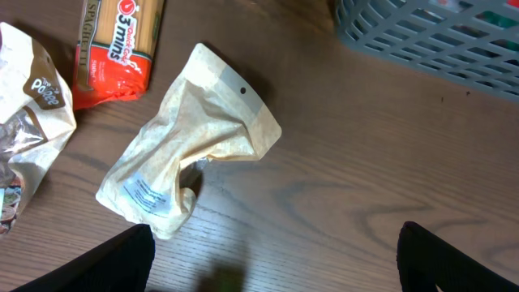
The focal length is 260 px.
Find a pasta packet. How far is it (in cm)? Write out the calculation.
Location: (119, 21)
Edges: (77, 48), (152, 59)
Size in pixels = √((152 - 77)² + (59 - 48)²) = 76 px
Actual size ≈ 7.9 cm
Depth = focal length × actual size / size in pixels = 260 × 7.9 / 76 = 27.0 cm
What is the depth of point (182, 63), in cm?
32.6
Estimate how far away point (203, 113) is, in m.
0.29
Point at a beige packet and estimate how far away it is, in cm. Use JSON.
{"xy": [213, 122], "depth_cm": 29.0}
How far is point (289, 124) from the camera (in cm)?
33.8
